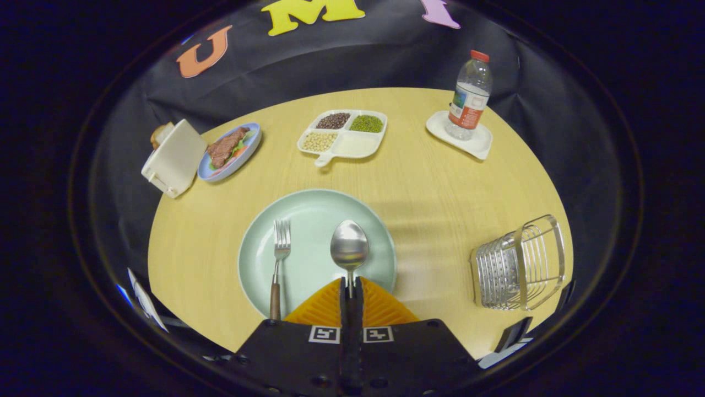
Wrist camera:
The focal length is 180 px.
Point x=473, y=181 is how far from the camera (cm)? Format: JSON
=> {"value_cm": 25.2}
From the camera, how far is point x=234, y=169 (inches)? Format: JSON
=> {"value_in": 11.8}
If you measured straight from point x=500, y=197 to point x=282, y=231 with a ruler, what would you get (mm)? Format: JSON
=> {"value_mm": 352}
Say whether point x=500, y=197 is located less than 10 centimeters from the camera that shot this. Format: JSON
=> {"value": false}
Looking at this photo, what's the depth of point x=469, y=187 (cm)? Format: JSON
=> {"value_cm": 24.8}
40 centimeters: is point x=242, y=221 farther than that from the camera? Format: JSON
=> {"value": false}
